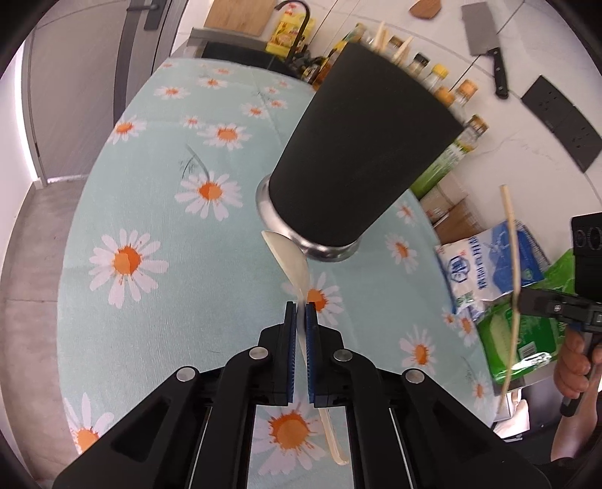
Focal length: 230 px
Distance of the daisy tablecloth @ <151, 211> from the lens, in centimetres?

15.6 cm.

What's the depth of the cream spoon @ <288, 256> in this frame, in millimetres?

139 mm.

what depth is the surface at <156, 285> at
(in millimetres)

132 mm.

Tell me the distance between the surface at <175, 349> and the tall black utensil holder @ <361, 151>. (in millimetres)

166 mm.

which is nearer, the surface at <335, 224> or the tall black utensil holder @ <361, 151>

The tall black utensil holder @ <361, 151>.

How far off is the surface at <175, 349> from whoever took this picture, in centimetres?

11.7 cm.

